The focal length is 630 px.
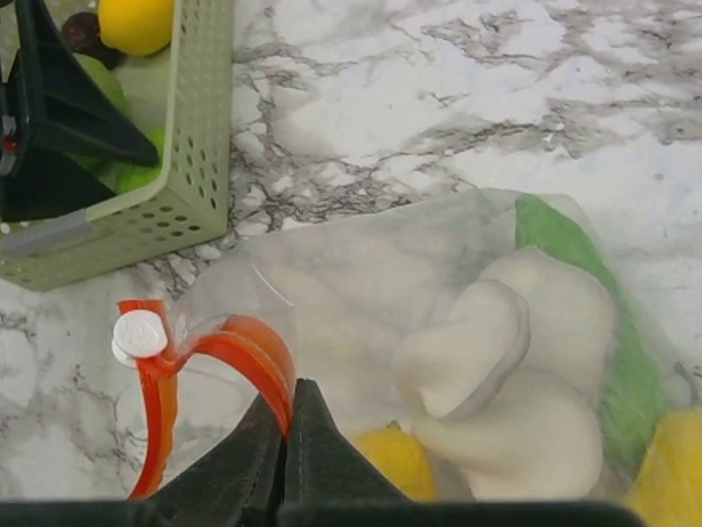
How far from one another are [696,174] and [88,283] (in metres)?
0.421

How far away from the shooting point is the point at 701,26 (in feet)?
1.229

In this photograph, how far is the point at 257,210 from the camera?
0.449m

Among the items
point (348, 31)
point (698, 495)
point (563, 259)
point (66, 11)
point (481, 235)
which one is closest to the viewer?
point (698, 495)

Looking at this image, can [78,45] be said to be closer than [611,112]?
No

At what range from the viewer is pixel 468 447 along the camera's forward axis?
0.808 ft

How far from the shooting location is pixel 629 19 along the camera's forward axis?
395 millimetres

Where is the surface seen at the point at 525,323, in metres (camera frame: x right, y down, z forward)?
(0.071, 0.025, 0.256)

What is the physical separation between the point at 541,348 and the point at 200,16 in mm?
366

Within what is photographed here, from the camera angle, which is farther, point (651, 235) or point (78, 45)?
point (78, 45)

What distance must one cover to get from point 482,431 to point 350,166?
0.768ft

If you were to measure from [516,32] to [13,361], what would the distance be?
0.448 metres

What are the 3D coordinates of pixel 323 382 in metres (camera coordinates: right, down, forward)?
(-0.017, 0.071, 0.372)

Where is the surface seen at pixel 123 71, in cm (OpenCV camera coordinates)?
(-20.8, -17.5, 57.5)

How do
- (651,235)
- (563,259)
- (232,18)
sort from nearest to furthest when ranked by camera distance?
1. (563,259)
2. (651,235)
3. (232,18)

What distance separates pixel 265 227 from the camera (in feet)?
1.442

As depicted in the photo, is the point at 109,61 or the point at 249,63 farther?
the point at 109,61

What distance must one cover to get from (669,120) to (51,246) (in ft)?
1.289

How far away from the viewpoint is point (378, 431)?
28.8 centimetres

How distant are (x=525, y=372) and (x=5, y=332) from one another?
0.439m

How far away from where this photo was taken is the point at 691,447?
23.6 cm

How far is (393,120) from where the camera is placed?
0.434 metres

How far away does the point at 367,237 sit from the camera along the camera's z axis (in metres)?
0.403
